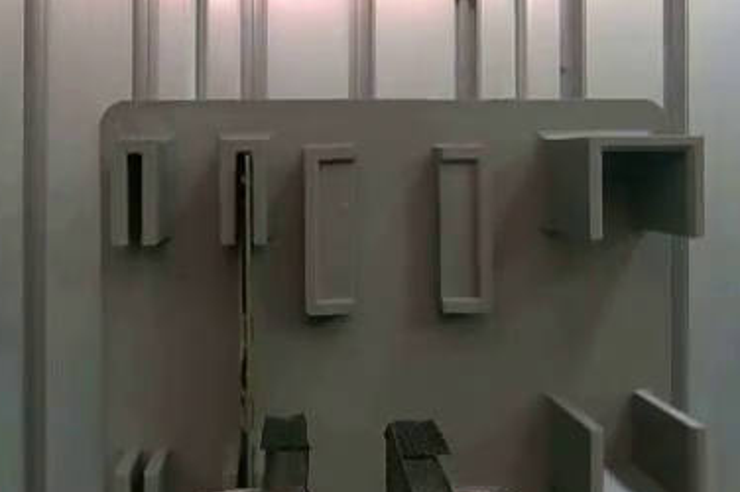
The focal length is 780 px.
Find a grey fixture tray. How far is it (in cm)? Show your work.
Location: (461, 258)
Edges: (104, 356), (669, 353)
Size in the image = sqrt((669 - 104)^2 + (356 - 353)^2) = 565 px
Actual size ≈ 20.5 cm
Depth = focal length * actual size / size in the image = 780 * 20.5 / 565 = 28.3 cm
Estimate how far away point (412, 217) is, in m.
0.280
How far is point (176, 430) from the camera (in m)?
0.277
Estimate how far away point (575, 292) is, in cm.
28.3
